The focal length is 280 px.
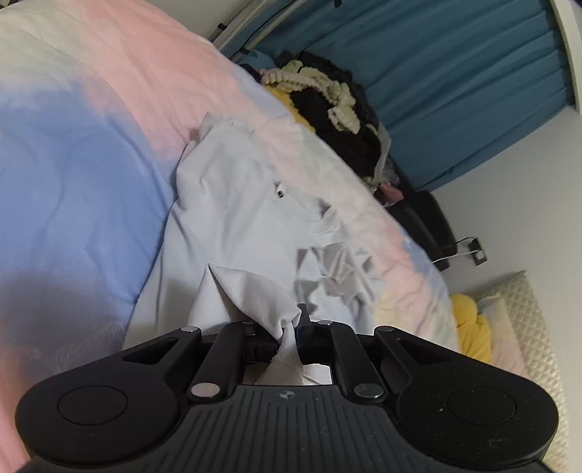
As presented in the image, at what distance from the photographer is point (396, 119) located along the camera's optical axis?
156.0 centimetres

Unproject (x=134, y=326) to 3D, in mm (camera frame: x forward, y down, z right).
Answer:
(146, 55, -97)

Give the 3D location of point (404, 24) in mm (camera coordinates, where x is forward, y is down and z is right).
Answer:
(1085, -1155, 620)

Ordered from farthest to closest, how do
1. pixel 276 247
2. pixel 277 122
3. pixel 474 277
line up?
pixel 474 277
pixel 277 122
pixel 276 247

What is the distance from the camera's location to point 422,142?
167.5 centimetres

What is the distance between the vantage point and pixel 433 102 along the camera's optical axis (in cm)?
141.0

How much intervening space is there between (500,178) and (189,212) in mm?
2118

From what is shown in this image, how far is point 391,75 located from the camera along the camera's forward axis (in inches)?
52.72

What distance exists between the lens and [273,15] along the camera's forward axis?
0.860m

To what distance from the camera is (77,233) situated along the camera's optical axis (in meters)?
0.147

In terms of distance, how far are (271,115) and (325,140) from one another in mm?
725

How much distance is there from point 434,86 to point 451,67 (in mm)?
176

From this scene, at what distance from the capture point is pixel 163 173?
236 mm

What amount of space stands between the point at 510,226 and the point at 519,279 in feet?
1.307

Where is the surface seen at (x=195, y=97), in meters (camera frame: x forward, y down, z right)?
(0.326, -0.188, -0.128)

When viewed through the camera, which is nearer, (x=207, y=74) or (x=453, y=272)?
(x=207, y=74)

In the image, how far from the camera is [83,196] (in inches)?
6.34

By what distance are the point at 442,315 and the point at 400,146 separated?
4.206 feet

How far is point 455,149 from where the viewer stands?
168.6 cm

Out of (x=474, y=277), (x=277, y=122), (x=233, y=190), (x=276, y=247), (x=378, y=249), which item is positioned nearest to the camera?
(x=233, y=190)

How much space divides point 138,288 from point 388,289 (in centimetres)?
49.5

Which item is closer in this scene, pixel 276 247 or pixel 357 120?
pixel 276 247

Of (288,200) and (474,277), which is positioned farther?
(474,277)
